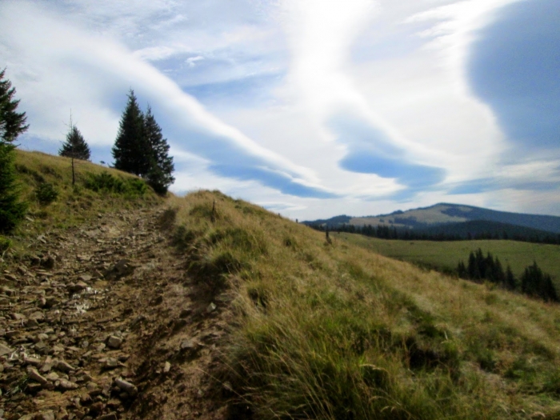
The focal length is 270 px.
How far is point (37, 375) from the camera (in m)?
3.041
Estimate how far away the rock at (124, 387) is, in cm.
300.5
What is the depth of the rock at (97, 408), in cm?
275.4
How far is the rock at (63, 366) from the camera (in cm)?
329.5
